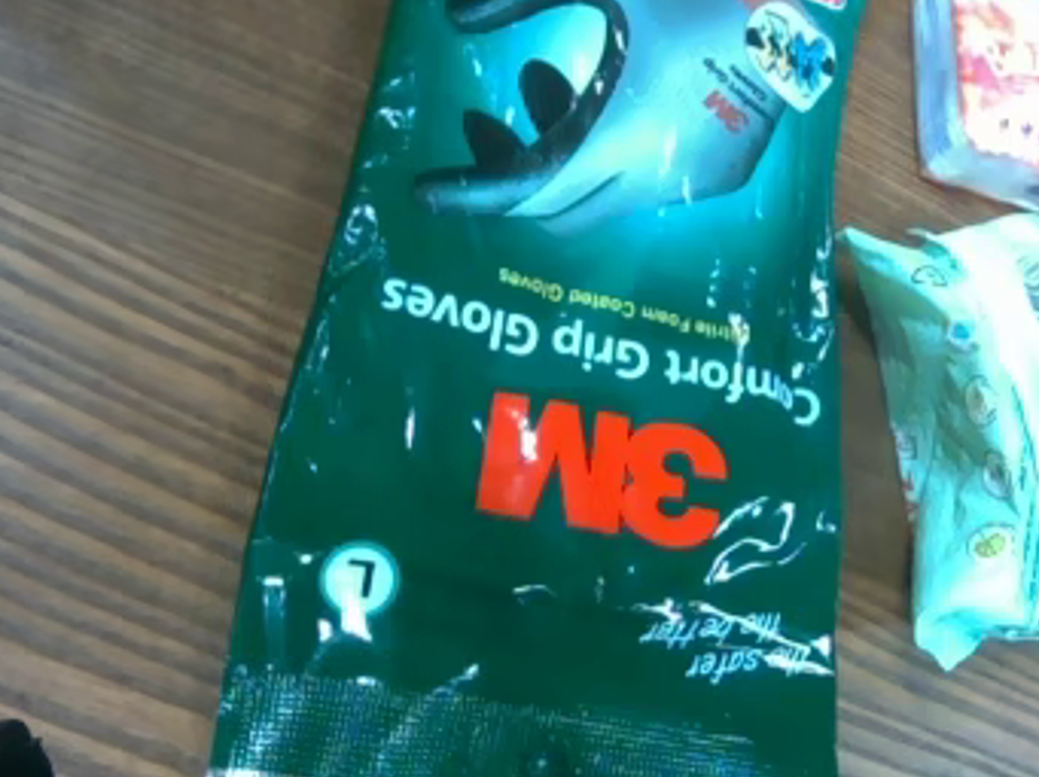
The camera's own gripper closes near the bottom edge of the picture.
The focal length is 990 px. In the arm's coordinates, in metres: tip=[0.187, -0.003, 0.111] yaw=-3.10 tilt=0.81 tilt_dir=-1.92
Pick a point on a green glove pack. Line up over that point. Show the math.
Green glove pack: pixel (537, 595)
Spot straight below the gripper: (387, 735)
Gap right in the picture: about 0.030 m
Gap up in the picture: about 0.030 m
Picture right, in the arm's axes = (cos(yaw), sin(yaw)) = (cos(-3.10), sin(-3.10)) = (-0.999, -0.042)
Picture up, in the arm's axes = (-sin(yaw), cos(yaw)) = (0.042, -0.999)
Move = gap right * picture right + gap up * picture up = 0.030 * (-0.999, -0.042) + 0.030 * (0.042, -0.999) = (-0.029, -0.031) m
Target = tip + move = (0.187, -0.003) + (-0.029, -0.031) = (0.158, -0.034) m
Length of the move = sqrt((-0.029)^2 + (-0.031)^2) = 0.042 m
Lined up to begin with (within 0.02 m)? 0.042 >= 0.02, so no
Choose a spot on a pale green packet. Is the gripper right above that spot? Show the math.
Pale green packet: pixel (1025, 531)
Spot straight below the gripper: (387, 735)
Gap right in the picture: about 0.148 m
Gap up in the picture: about 0.048 m
Picture right, in the arm's axes = (cos(yaw), sin(yaw)) = (cos(-3.10), sin(-3.10)) = (-0.999, -0.042)
Picture up, in the arm's axes = (-sin(yaw), cos(yaw)) = (0.042, -0.999)
Move = gap right * picture right + gap up * picture up = 0.148 * (-0.999, -0.042) + 0.048 * (0.042, -0.999) = (-0.146, -0.054) m
Target = tip + move = (0.187, -0.003) + (-0.146, -0.054) = (0.041, -0.057) m
Length of the move = sqrt((-0.146)^2 + (-0.054)^2) = 0.156 m
Lined up (within 0.02 m)? 0.156 >= 0.02, so no
